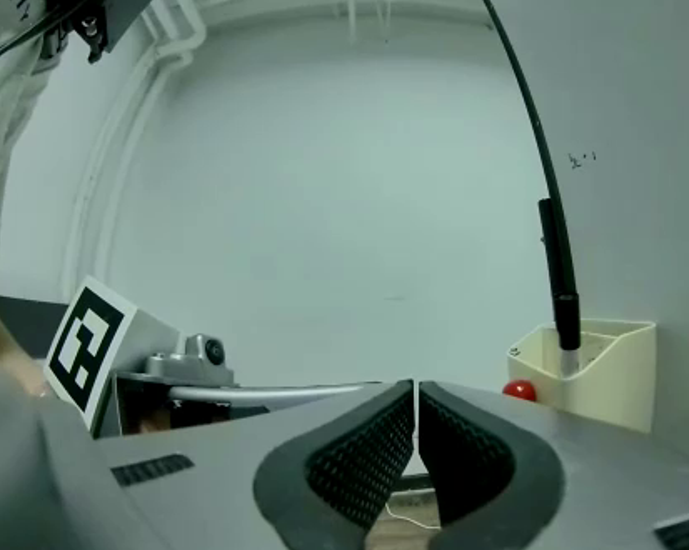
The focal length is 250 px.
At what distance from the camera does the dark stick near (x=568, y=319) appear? 0.13 metres
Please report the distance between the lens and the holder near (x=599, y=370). 0.12 metres
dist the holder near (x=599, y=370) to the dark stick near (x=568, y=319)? 0.06 metres
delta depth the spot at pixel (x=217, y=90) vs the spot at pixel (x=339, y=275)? 0.32 metres
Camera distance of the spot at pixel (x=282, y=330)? 1.43 metres
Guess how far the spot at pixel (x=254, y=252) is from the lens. 1.50 metres
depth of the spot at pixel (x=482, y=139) 1.41 metres
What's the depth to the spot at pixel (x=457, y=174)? 1.40 metres
